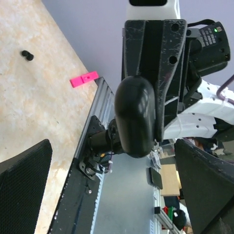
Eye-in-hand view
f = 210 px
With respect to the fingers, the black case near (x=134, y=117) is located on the right.
